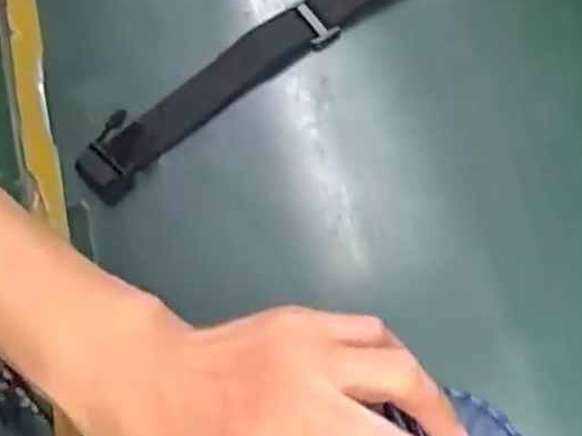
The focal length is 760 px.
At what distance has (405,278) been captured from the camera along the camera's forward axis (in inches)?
15.30

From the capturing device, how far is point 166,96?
423mm

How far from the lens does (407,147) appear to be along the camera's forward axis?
39.7cm

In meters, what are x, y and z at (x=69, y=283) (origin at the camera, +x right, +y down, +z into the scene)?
(-0.094, 0.026, 0.342)

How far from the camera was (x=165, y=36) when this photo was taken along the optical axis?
433mm

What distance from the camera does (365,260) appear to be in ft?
1.29

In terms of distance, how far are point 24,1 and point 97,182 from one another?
138 millimetres

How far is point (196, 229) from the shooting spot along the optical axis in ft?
1.33

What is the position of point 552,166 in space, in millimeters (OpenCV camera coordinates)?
(136, -27, 382)

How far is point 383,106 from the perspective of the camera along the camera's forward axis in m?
0.40

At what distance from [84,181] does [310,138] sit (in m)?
0.12

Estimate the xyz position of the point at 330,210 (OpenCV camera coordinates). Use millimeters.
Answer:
(22, -5, 398)

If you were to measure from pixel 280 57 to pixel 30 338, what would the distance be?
19.6 cm

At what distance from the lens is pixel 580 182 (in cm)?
37.8

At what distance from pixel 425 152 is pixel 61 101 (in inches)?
8.07

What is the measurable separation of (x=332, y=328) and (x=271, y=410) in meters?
0.04

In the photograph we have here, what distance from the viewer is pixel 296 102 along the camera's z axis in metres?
0.41

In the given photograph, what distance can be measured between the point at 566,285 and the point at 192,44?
0.24 m
